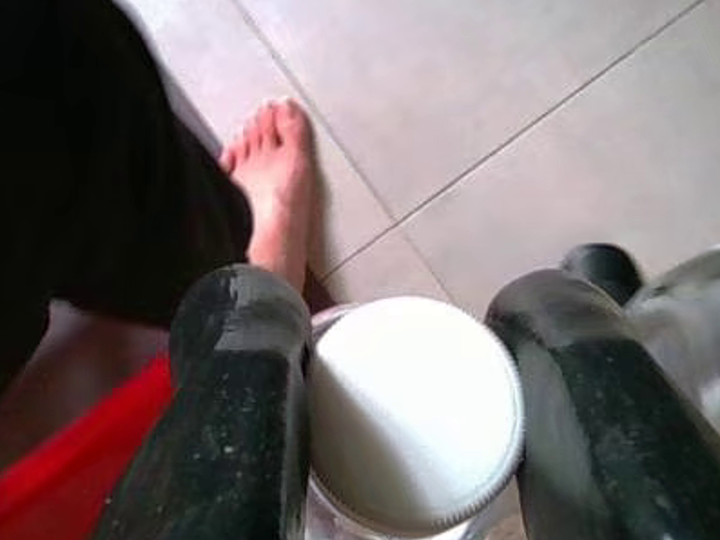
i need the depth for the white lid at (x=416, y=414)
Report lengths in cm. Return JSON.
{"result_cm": 8.4}
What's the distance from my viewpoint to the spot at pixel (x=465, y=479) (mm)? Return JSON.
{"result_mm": 80}
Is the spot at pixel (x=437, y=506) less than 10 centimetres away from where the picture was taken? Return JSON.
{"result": true}
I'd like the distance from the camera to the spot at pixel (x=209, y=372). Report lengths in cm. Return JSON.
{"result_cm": 6.9}
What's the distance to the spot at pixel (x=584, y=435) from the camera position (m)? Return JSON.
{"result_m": 0.064}
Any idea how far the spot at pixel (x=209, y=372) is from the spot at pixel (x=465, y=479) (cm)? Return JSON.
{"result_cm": 3.1}
